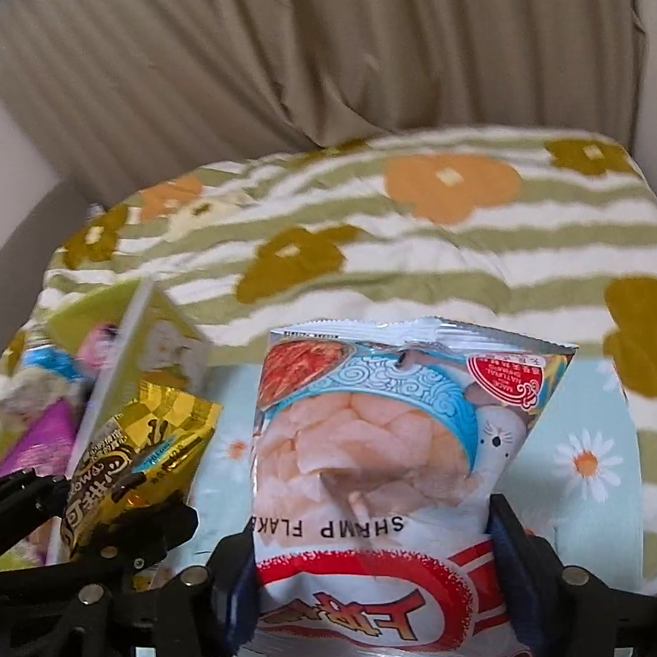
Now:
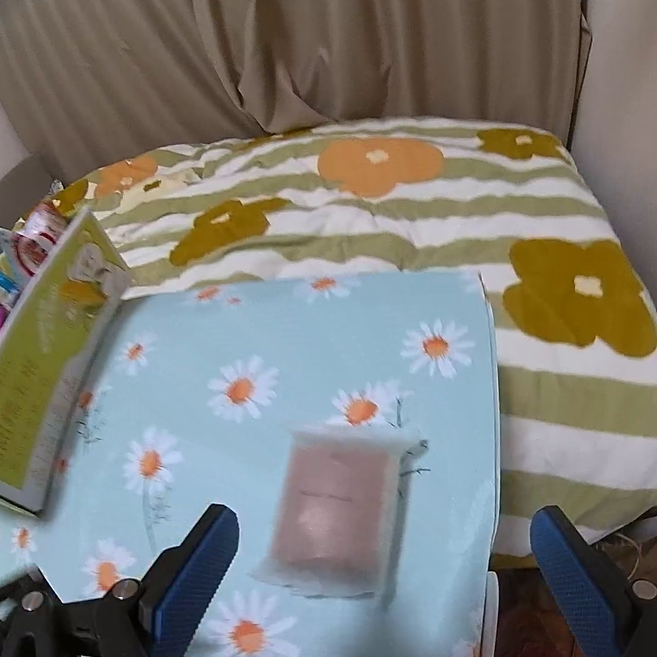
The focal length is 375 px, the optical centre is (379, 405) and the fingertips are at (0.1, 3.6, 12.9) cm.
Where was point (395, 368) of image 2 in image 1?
[549, 490]
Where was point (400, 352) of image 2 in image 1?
[552, 471]
